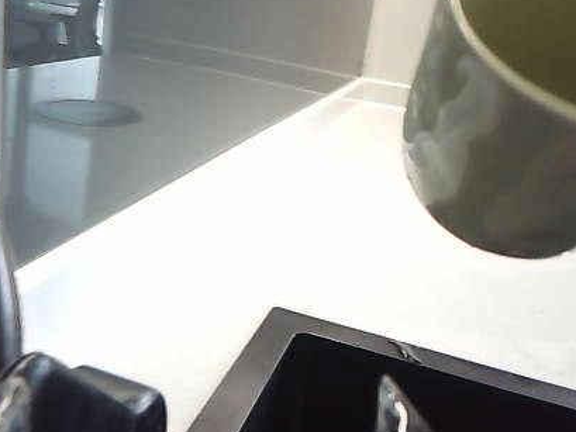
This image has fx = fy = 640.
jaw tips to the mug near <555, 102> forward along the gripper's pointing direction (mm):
97
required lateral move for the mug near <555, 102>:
right
